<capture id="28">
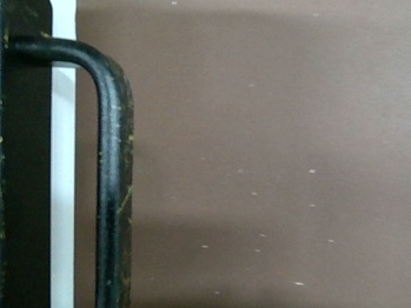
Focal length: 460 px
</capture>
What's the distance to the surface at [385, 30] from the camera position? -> 26.8 centimetres.
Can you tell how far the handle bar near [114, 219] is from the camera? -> 13.6 centimetres.
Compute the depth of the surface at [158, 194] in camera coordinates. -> 29.6 centimetres.
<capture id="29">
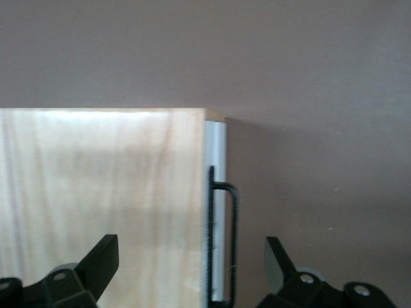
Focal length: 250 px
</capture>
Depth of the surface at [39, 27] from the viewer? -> 48.8 centimetres.
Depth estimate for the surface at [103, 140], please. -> 25.9 centimetres.
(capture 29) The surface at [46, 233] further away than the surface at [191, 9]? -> No.
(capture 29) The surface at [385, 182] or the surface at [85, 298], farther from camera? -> The surface at [385, 182].
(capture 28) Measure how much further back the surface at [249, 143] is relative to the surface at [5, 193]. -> 13.7 centimetres.
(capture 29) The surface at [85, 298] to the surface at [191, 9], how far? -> 46.5 centimetres.
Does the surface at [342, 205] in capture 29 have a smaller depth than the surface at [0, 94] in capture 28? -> No.
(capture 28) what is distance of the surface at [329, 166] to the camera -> 27.3 centimetres.
